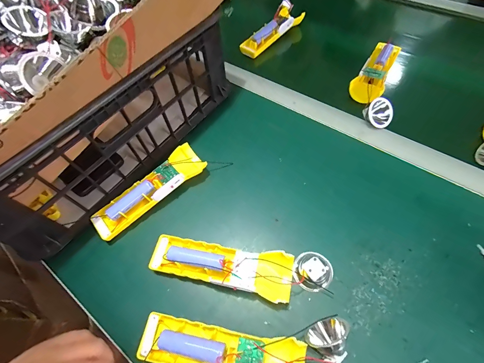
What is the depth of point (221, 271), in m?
0.280
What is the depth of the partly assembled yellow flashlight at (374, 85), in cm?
45.3
